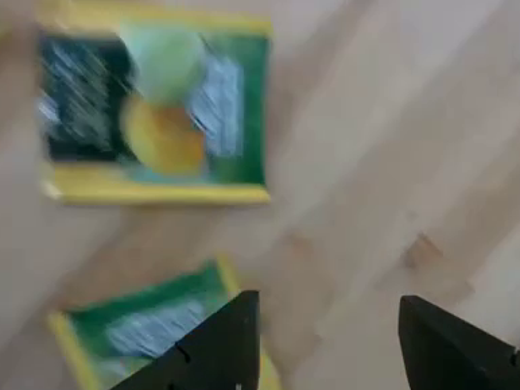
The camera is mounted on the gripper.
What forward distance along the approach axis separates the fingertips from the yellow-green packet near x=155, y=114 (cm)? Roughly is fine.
7
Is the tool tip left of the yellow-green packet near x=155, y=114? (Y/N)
N.
